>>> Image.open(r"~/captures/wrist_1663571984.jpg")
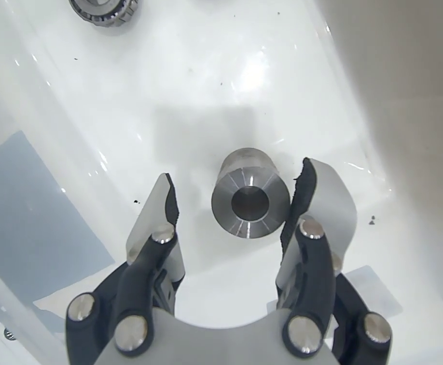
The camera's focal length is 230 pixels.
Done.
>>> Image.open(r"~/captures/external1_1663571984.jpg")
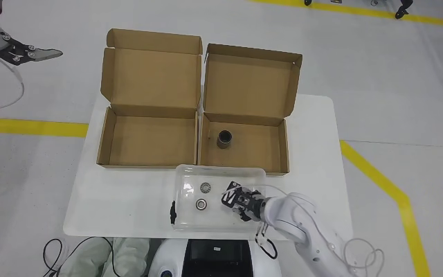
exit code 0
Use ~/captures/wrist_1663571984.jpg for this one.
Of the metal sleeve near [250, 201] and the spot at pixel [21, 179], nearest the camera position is the metal sleeve near [250, 201].
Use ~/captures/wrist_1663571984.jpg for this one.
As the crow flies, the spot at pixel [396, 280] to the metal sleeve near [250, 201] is 6.1 inches.
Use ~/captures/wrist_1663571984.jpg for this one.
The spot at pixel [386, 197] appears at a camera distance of 5.9 inches.
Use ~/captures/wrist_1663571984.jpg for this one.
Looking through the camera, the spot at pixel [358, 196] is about 6.0 inches away.
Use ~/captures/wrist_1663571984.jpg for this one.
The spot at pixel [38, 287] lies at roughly 8.3 inches from the camera.
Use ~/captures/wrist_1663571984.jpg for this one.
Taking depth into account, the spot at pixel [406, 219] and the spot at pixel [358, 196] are 1.5 inches apart.
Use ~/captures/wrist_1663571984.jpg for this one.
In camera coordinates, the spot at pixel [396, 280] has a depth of 6.7 inches.
